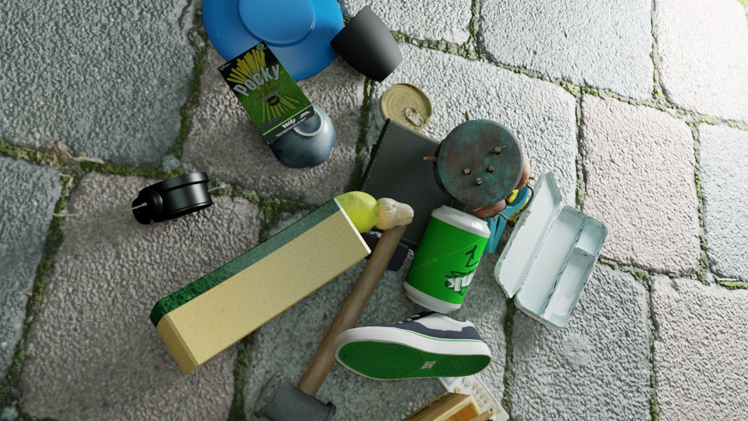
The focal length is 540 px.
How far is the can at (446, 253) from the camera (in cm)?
76.7
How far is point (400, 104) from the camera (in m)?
0.84
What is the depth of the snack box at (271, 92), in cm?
77.7
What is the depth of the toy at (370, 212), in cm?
73.0
